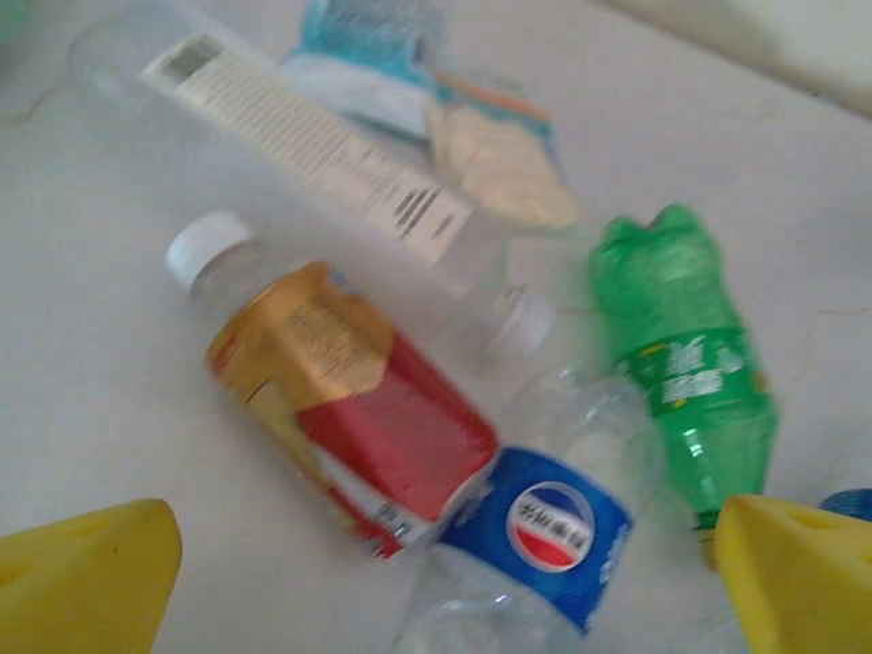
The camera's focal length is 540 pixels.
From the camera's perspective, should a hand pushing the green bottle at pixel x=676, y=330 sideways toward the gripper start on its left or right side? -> right
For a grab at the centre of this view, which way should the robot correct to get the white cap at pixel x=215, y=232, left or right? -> left
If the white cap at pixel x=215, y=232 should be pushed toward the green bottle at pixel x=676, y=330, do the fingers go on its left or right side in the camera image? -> left
